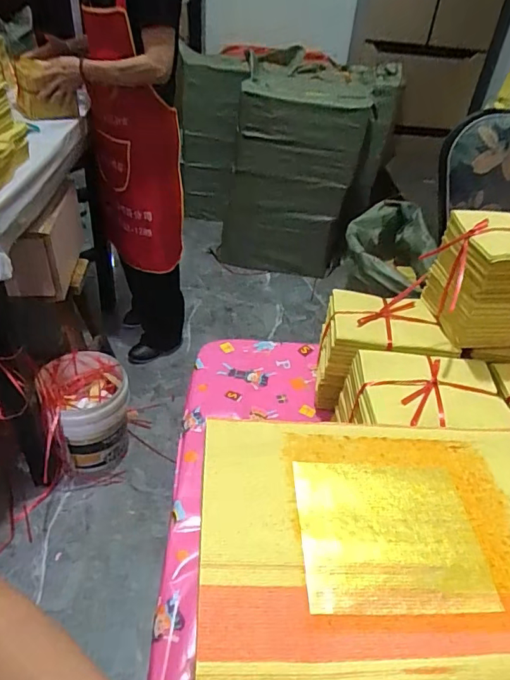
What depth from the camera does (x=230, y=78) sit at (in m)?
2.213

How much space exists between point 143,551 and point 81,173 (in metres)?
1.240

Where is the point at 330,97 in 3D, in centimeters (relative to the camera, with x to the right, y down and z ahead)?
(28.7, -91.9, 184.9)

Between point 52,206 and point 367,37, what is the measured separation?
1.474 m

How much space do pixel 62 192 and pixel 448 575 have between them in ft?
4.257

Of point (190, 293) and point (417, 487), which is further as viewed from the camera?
point (190, 293)

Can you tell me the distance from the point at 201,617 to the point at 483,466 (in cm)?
21.0

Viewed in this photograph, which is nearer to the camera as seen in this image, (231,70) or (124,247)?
(124,247)

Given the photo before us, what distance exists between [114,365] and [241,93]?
130.8 centimetres

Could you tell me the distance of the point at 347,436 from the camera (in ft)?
1.113

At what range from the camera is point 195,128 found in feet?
8.310

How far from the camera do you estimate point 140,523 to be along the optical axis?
1.339 m

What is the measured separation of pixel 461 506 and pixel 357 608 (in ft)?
0.327

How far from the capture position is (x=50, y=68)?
54.38 inches

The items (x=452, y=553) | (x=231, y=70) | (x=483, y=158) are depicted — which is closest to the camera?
(x=452, y=553)

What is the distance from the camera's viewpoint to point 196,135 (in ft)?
8.076

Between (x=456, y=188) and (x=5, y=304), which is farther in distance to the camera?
(x=5, y=304)

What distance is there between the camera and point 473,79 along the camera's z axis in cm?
220.7

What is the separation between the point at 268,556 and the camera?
0.268 meters

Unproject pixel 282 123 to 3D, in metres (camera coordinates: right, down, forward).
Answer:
(0.110, -0.864, 1.946)

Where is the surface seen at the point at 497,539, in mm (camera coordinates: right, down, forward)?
(145, 119, 291)

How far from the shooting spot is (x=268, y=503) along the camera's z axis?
29.5 centimetres

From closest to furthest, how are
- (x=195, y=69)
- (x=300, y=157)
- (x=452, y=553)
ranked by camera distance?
(x=452, y=553)
(x=300, y=157)
(x=195, y=69)
